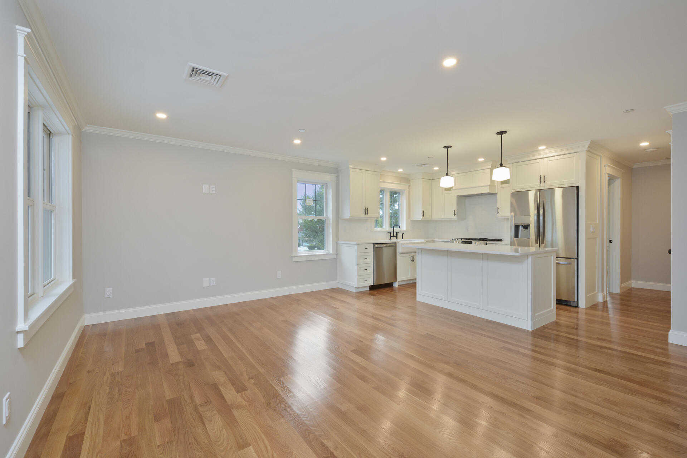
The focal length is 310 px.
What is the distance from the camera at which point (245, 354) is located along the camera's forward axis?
291 centimetres

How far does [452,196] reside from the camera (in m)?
6.67

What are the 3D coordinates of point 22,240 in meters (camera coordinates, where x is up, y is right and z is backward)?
(-0.06, -1.77, -1.69)

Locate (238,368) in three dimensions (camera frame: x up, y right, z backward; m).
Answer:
(-1.20, -0.91, -2.63)

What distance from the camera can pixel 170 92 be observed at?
2.83m

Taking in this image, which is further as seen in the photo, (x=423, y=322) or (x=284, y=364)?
(x=423, y=322)

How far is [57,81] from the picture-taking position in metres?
2.41

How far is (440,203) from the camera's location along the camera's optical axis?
696cm

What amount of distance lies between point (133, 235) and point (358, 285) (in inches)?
141

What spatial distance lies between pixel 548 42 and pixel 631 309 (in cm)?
435

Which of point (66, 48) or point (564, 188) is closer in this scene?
point (66, 48)

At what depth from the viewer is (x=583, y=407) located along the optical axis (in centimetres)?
202

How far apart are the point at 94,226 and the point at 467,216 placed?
21.6 feet

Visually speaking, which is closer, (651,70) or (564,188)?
(651,70)

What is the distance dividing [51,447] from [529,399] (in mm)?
2932

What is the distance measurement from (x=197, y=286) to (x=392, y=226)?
4.30 metres

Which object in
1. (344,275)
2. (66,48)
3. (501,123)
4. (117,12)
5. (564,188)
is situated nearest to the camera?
(117,12)

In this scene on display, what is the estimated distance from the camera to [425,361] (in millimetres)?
2738

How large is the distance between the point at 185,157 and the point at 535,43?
169 inches

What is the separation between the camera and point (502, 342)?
3.16 m

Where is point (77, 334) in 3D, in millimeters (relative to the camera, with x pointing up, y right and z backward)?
(-1135, -2856, -3285)

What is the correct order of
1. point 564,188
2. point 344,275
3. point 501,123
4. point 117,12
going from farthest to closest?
point 344,275
point 564,188
point 501,123
point 117,12

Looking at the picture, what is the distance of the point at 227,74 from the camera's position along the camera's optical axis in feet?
8.18
